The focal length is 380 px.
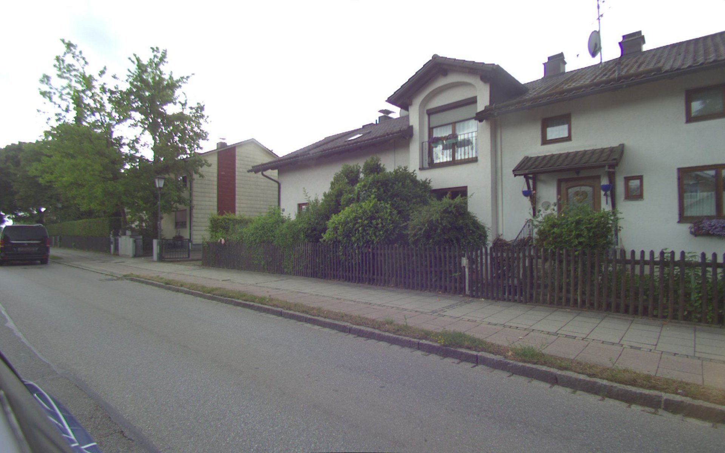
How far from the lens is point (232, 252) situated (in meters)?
14.0

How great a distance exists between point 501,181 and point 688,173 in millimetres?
4352

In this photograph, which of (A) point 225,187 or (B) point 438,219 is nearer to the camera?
(B) point 438,219

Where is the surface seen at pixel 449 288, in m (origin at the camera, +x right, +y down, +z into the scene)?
(2.10, 1.39, 8.54)

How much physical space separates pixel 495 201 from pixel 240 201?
22.3m

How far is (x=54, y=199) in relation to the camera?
40631mm

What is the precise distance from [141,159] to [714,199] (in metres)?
28.7

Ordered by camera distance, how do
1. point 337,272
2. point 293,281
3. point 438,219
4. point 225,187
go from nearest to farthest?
1. point 438,219
2. point 293,281
3. point 337,272
4. point 225,187

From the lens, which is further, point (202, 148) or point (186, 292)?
point (202, 148)

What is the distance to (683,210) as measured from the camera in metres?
8.88

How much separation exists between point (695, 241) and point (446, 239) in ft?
19.0

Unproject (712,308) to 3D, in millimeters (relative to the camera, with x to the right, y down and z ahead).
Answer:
(4950, 1131, 5244)

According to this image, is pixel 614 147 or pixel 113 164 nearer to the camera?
pixel 614 147

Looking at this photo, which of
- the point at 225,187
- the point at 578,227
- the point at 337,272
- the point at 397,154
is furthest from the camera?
the point at 225,187

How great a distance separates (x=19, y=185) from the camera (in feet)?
132

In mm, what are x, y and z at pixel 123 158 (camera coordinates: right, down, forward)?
(-14488, -4006, 23355)

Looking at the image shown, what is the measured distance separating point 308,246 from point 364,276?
8.26 ft

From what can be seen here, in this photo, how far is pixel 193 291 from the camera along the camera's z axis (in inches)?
358

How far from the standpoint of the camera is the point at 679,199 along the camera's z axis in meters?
8.84

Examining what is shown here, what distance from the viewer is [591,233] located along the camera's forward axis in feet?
20.8

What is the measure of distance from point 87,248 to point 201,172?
10.6 meters

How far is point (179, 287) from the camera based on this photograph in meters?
9.81

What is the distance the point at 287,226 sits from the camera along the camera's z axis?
12.0 m
